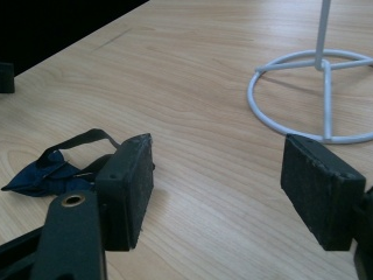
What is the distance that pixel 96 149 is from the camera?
239mm

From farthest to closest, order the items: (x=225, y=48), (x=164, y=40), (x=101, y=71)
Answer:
(x=164, y=40), (x=101, y=71), (x=225, y=48)

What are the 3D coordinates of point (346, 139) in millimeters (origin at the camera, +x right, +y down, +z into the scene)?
(119, 0, 181)

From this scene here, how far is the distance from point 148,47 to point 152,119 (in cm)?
17.0

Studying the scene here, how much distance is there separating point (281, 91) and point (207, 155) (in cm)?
10.3

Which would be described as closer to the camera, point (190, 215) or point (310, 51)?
point (190, 215)

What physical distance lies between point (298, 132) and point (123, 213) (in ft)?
0.550

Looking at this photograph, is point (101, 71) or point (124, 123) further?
point (101, 71)

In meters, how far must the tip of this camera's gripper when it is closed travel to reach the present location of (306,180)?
0.040

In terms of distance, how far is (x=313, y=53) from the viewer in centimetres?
26.9

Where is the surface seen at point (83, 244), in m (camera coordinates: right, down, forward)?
(-0.022, 0.022, 0.054)

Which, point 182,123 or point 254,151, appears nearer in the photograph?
point 254,151

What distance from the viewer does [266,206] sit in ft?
0.540

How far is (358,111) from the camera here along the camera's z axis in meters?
0.203

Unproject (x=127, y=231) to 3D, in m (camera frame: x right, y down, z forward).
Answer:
(-0.017, 0.026, 0.072)

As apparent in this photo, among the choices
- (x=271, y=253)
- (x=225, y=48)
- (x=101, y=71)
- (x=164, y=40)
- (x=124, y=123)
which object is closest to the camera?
(x=271, y=253)

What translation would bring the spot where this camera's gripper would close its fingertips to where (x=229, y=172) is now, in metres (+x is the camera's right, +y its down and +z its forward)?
(0.018, 0.018, 0.078)

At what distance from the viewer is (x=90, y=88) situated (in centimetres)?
32.7

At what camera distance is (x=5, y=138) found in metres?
0.287

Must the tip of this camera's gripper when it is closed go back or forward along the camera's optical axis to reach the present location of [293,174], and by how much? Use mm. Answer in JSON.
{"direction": "back", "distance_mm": 20}

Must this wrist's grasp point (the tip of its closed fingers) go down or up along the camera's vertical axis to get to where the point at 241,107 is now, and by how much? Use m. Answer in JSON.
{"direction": "up", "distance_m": 0.037}

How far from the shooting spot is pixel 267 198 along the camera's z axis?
0.168 metres

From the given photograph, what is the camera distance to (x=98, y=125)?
26.7 centimetres

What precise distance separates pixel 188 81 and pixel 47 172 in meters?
0.168

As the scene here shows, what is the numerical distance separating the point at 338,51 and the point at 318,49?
8.5cm

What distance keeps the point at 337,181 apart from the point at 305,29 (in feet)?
1.019

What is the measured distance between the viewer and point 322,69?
20.8 centimetres
